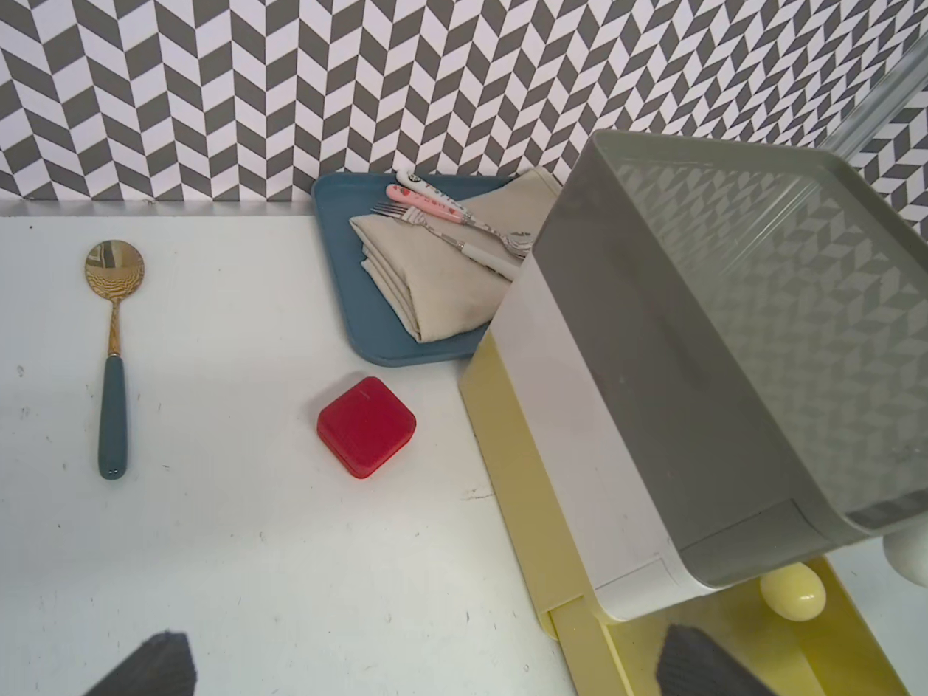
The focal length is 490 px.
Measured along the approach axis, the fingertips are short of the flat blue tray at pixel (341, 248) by 40.9 cm.
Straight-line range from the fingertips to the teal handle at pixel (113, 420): 30.4 cm.
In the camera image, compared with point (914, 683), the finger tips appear higher.
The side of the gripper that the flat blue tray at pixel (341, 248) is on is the left.
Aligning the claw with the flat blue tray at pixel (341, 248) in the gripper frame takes 5.2 cm to the left and 4.0 cm down.
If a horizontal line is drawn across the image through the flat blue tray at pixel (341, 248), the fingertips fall below it.
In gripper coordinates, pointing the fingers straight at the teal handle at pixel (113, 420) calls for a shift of 19.0 cm to the left and 9.7 cm down.
